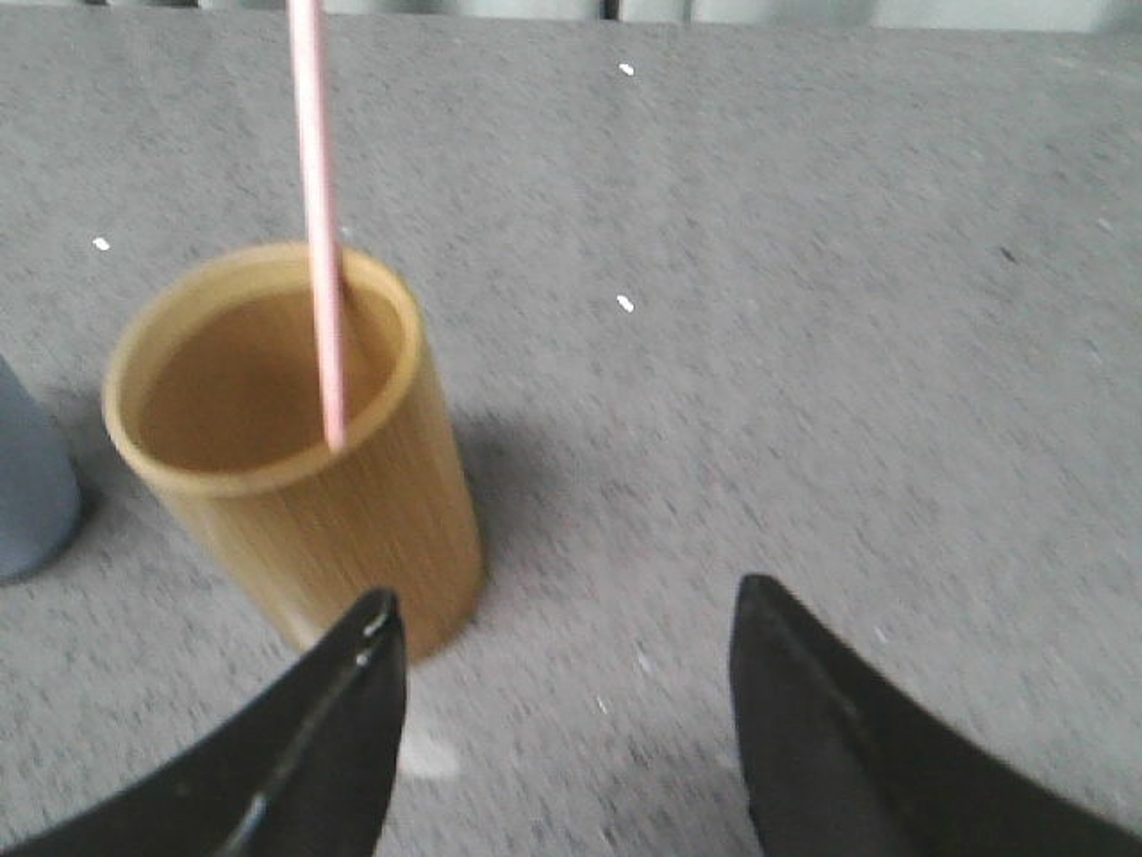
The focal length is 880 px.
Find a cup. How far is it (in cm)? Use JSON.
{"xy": [211, 397], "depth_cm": 26.1}
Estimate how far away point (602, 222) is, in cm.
44.5
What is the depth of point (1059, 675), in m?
0.298
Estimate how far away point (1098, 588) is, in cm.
31.6
